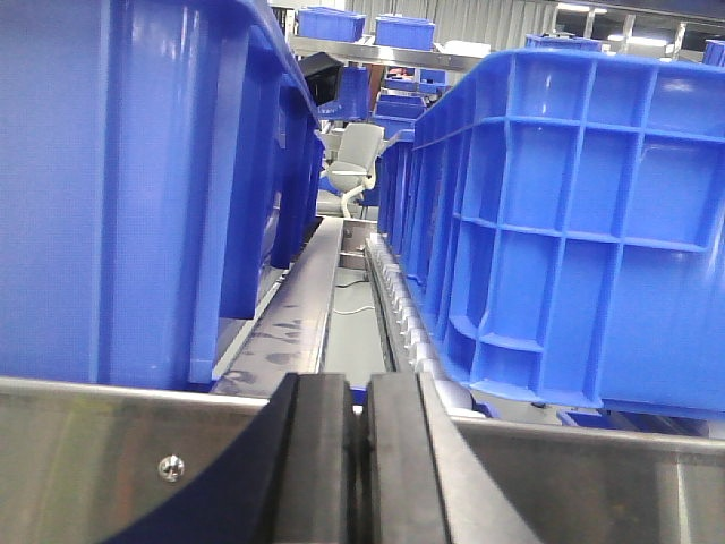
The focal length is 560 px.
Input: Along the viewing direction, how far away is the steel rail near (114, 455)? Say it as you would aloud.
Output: Eight inches
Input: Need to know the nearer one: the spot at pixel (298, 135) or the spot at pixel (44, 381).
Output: The spot at pixel (44, 381)
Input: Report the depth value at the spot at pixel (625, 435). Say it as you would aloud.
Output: Eight inches
